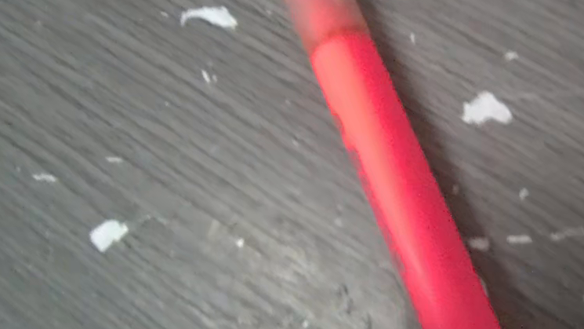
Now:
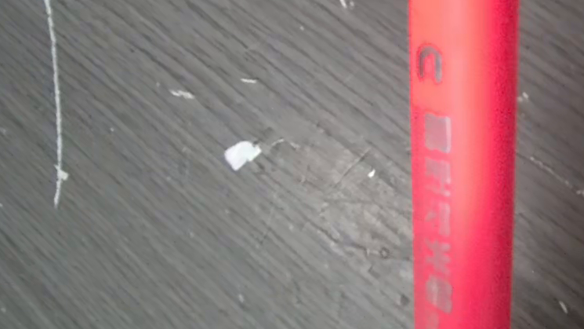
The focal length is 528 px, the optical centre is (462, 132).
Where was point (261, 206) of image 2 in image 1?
[129, 286]
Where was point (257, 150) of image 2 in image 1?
[124, 229]
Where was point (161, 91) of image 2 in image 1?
[22, 176]
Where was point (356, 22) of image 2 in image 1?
[219, 95]
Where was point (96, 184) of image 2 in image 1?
out of view
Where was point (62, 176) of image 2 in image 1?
out of view
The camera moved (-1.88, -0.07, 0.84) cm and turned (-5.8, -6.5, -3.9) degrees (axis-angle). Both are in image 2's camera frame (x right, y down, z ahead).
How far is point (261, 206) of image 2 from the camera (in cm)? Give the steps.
Match in image 1: (129, 286)
Lens distortion: small, but non-square pixels can throw off triangulation
Estimated depth ≈ 14.2 cm
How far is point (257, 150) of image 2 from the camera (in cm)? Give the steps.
Match in image 1: (124, 229)
Lens distortion: small, but non-square pixels can throw off triangulation
Estimated depth ≈ 14.1 cm
